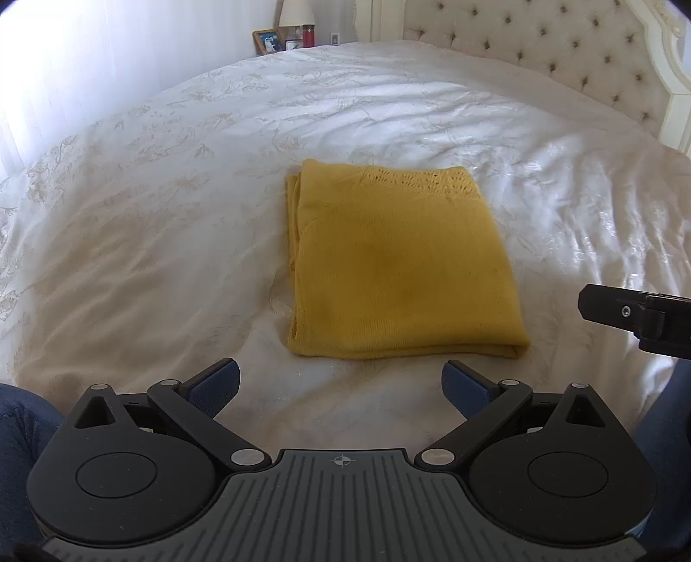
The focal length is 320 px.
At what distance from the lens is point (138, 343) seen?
0.223m

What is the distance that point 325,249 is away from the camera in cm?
26.8

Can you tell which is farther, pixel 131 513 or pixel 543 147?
pixel 543 147

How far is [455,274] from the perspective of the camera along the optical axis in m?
0.270

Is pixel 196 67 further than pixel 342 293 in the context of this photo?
Yes

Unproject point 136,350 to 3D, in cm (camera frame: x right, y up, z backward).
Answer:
(-16.6, -5.0, -21.9)

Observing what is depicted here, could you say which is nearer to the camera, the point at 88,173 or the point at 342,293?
the point at 342,293

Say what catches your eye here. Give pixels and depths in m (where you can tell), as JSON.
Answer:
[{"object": "red container", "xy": [308, 35], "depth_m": 1.173}, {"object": "tufted cream headboard", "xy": [562, 39]}, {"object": "white bedspread", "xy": [151, 225], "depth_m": 0.312}, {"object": "lamp", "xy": [296, 15], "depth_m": 1.222}, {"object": "yellow knit garment", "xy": [401, 264], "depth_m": 0.274}]

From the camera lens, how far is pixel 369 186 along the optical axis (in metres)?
0.321

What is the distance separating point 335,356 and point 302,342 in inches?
1.00

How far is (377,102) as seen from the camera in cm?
54.8

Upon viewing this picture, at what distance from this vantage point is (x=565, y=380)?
20.9 centimetres

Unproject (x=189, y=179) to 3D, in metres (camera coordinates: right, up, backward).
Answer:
(-0.197, 0.142, -0.368)

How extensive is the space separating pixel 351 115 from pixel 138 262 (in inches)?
16.59

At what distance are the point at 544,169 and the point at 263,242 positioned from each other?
0.486m

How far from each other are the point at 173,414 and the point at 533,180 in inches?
20.91

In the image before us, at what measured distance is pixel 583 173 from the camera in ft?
1.498

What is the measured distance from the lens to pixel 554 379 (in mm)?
210
